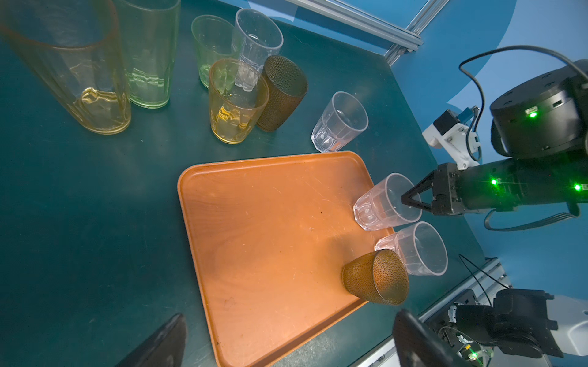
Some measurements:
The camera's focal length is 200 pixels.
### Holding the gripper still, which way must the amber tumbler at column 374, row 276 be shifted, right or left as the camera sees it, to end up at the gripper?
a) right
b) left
b) left

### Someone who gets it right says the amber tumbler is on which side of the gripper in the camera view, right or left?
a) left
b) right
b) right

